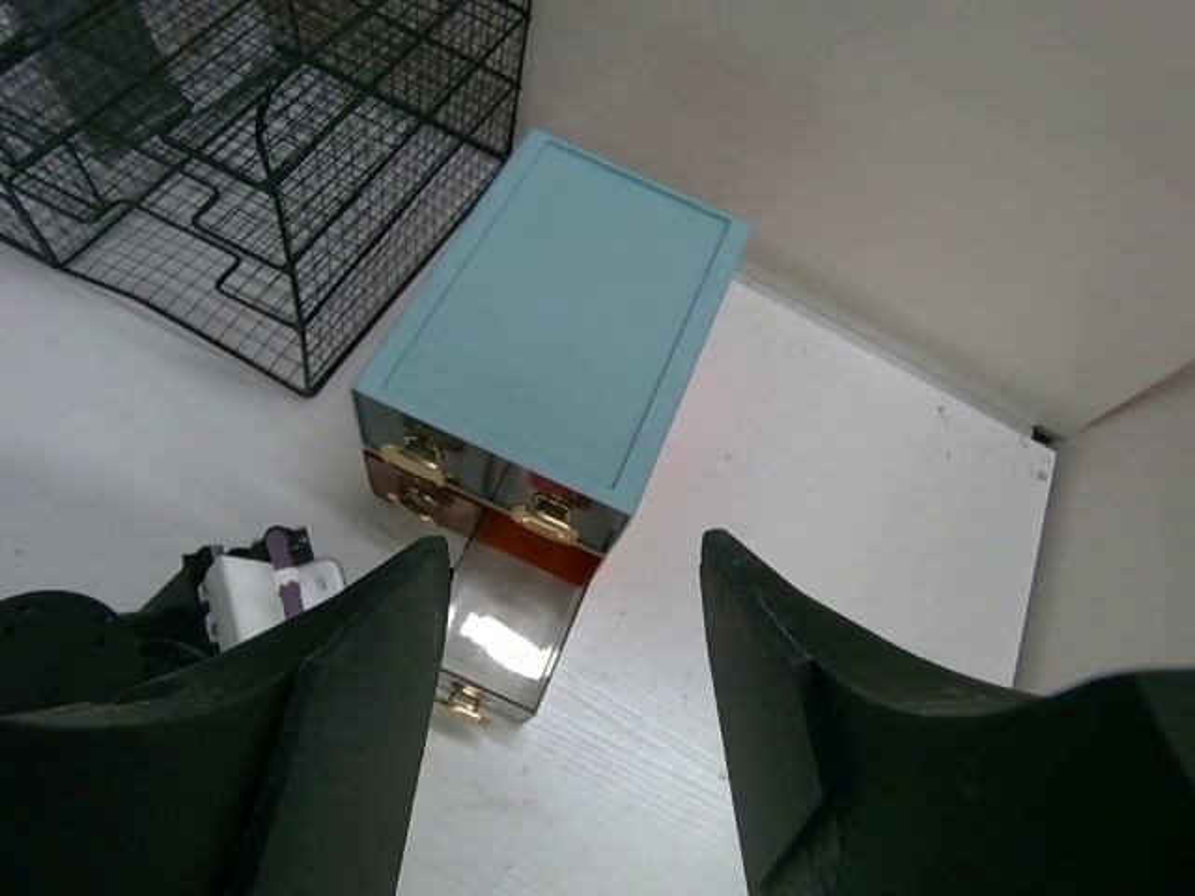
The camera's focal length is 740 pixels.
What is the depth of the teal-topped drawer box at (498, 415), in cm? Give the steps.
Real span ≈ 15.9 cm
Edge pixels: (376, 355), (643, 487)
Apparent span = √((643 - 376)² + (487 - 355)²) = 298 px
Distance = focal length · real span / apparent span = 740 · 15.9 / 298 = 39.5 cm
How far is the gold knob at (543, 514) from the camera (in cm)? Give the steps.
Real span ≈ 3.1 cm
Edge pixels: (525, 506), (576, 529)
Apparent span = √((576 - 525)² + (529 - 506)²) = 56 px
Distance = focal length · real span / apparent span = 740 · 3.1 / 56 = 41.0 cm
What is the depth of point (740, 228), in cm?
48.3
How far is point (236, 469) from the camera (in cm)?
50.1
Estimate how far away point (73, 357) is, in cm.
51.3
